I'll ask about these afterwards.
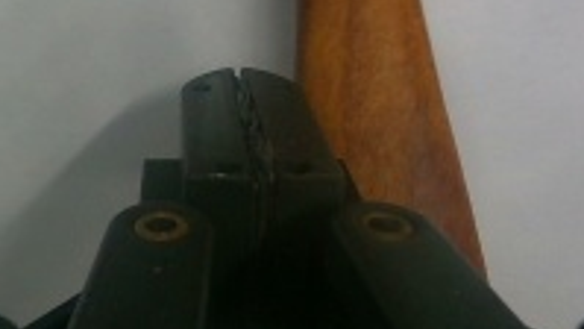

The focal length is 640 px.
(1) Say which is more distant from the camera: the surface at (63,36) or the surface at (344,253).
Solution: The surface at (63,36).
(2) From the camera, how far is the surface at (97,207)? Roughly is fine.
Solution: 0.11 m.
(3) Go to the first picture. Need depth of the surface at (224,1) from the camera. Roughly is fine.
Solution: 0.12 m.
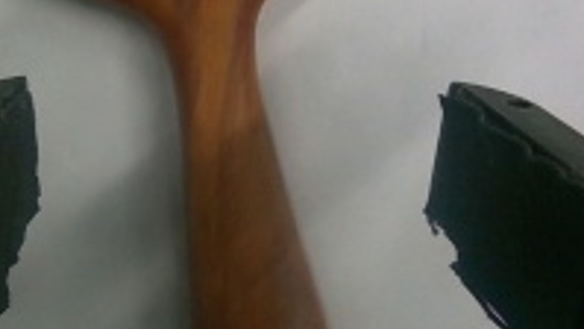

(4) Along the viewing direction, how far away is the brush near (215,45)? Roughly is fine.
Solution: 0.13 m.
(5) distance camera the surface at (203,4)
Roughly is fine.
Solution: 0.13 m.
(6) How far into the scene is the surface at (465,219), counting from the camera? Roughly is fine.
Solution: 0.10 m.
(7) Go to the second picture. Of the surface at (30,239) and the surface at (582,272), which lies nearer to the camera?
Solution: The surface at (582,272).
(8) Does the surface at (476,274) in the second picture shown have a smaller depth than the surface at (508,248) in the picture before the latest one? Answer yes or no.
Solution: Yes.
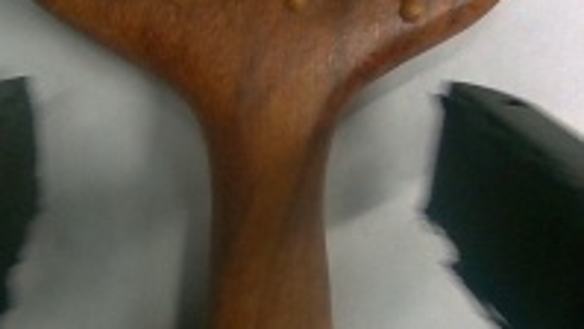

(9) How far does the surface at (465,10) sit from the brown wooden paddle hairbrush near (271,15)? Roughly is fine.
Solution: 0.03 m.
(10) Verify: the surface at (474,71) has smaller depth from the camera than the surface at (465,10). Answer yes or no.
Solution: No.
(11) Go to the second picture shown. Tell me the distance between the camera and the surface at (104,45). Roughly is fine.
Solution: 0.14 m.
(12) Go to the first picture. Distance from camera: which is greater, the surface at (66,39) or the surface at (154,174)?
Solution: The surface at (66,39).
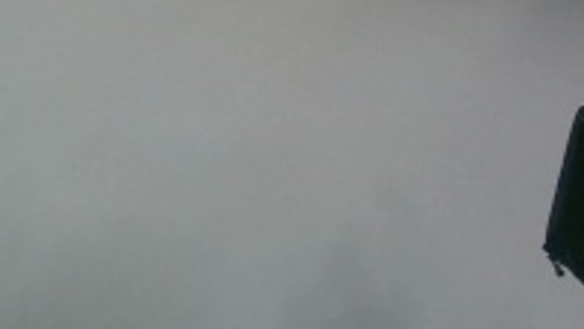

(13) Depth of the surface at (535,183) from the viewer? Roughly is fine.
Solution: 0.20 m.
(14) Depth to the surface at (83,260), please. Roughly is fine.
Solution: 0.15 m.
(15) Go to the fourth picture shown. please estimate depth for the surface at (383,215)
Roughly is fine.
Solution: 0.18 m.
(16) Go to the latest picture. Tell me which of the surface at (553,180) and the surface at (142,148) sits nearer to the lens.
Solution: The surface at (142,148).
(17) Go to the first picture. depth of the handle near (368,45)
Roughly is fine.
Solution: 0.09 m.
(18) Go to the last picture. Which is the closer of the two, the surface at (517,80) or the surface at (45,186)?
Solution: The surface at (45,186).
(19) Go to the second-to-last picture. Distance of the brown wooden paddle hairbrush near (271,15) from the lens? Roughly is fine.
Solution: 0.09 m.
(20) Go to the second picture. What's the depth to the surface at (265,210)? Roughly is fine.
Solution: 0.13 m.
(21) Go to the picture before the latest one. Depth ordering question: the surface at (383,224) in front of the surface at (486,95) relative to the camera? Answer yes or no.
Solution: No.
